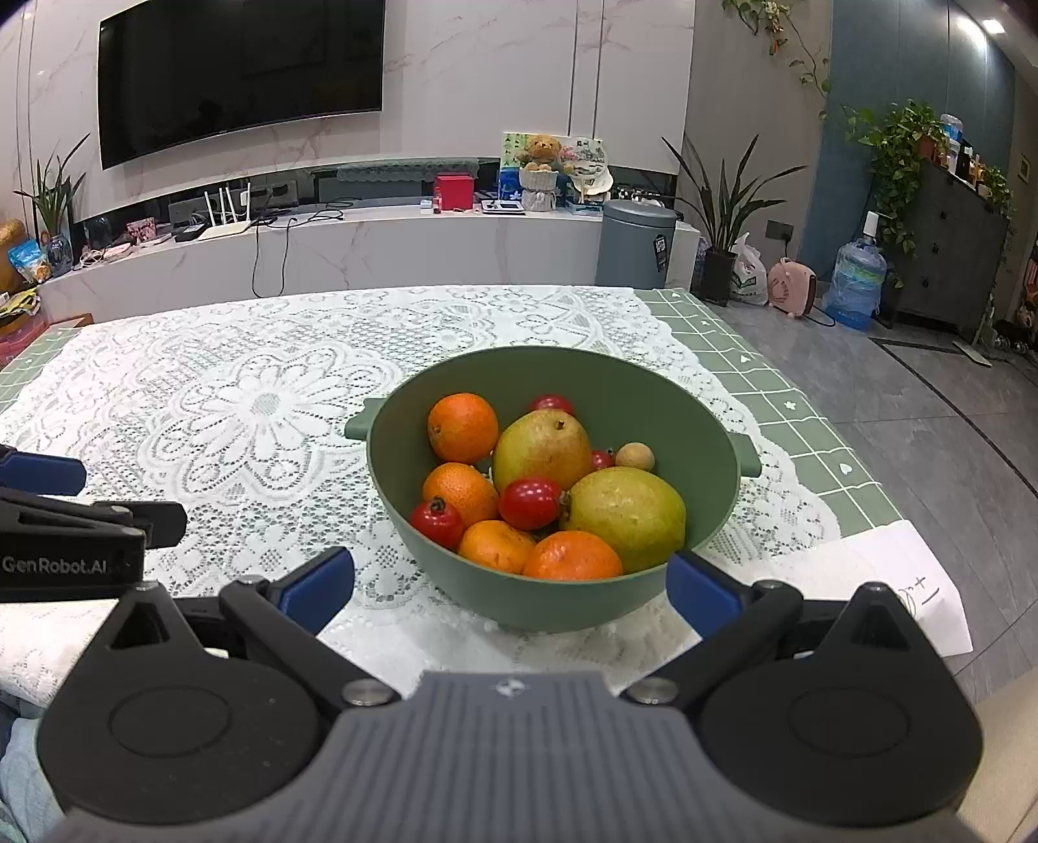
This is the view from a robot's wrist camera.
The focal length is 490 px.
The orange at pixel (462, 423): how wide?
[A] 0.9 in
[B] 1.7 in
Answer:
[B] 1.7 in
Work out which of the large yellow fruit at pixel (549, 446) and the bowl at pixel (621, 402) is closer to the camera.
[A] the bowl
[B] the large yellow fruit
Answer:
[B] the large yellow fruit
